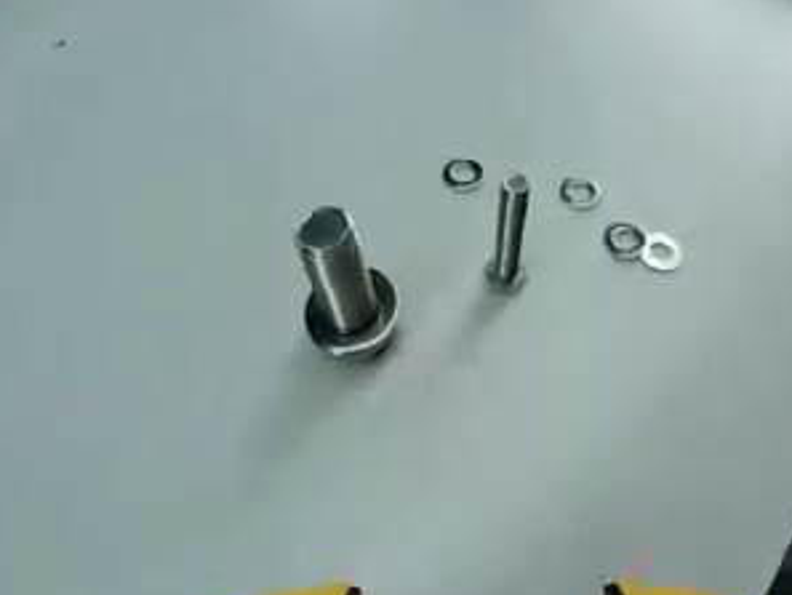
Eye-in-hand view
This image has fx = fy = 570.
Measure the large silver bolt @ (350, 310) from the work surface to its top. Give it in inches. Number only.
2.6
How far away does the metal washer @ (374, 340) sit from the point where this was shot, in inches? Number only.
8.3
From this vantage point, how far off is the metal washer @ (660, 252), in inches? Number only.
9.7
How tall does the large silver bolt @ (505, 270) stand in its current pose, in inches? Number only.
2.4
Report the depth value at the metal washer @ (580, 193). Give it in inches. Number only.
10.2
